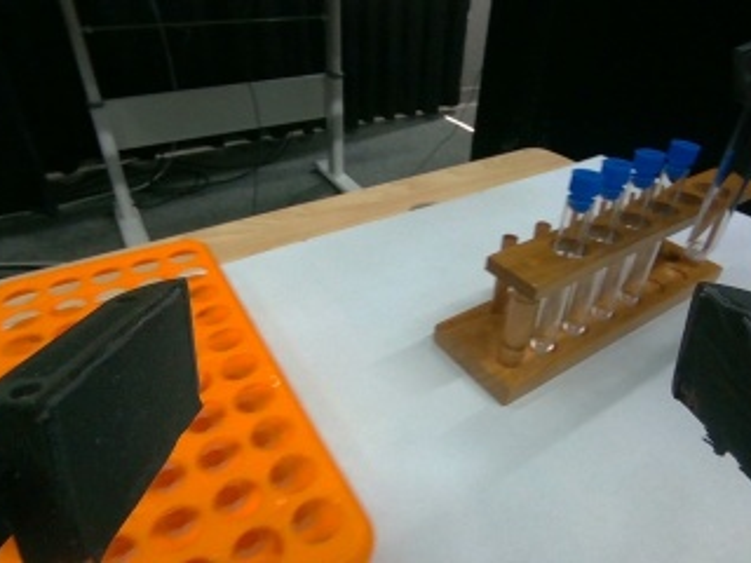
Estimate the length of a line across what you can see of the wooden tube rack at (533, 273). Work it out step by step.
True size ≈ 18.6 cm
Edges: (449, 353), (699, 206)
Apparent size = √((699 − 449)² + (353 − 206)²) = 290 px
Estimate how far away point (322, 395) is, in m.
0.297
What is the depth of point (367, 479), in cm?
25.4
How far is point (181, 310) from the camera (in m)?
0.082
